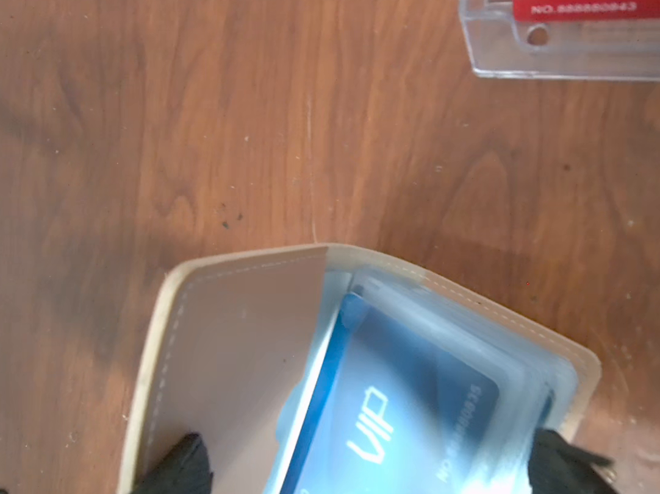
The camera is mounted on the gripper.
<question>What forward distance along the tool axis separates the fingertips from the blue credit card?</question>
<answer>The blue credit card is 1.0 inches ahead.</answer>
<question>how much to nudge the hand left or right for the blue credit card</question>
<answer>Just about 0.3 inches to the right.</answer>
